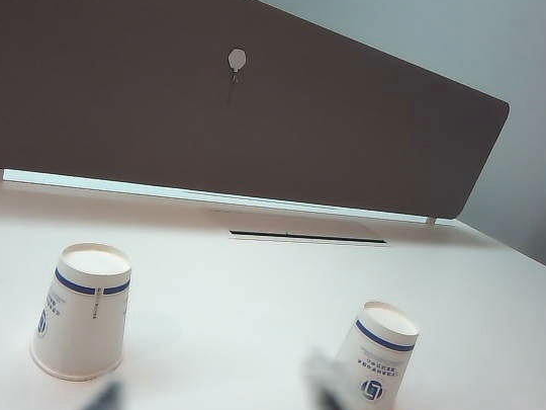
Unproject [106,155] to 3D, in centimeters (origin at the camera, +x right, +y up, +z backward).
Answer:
(-24.9, 7.4, -68.4)

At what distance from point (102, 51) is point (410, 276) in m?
0.594

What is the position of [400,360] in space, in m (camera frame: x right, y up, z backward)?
(0.110, -0.134, -0.397)

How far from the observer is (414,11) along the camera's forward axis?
1.501m

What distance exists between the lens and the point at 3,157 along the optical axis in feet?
2.008

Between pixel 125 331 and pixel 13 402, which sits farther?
pixel 125 331

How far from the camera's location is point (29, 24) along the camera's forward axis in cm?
56.5

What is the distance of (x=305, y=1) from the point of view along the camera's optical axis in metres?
1.981

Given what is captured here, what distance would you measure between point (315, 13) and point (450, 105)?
3.572ft

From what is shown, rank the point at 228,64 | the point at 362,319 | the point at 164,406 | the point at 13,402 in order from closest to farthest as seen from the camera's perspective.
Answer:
the point at 13,402 < the point at 164,406 < the point at 362,319 < the point at 228,64

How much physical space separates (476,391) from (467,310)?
9.20 inches

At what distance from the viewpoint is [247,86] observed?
0.757 metres

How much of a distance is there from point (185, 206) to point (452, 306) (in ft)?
1.502

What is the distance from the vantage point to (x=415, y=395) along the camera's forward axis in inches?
18.42

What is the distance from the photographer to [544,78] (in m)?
1.200

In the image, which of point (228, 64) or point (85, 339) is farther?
point (228, 64)

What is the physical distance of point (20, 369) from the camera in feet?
1.107

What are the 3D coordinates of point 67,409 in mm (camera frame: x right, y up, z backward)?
(-144, -143, -317)

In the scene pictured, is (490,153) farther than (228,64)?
Yes

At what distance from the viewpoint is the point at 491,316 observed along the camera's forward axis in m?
0.740

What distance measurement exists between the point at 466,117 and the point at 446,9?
50.7cm

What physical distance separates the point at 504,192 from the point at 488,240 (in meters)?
0.146

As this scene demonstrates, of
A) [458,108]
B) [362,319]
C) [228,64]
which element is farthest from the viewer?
[458,108]
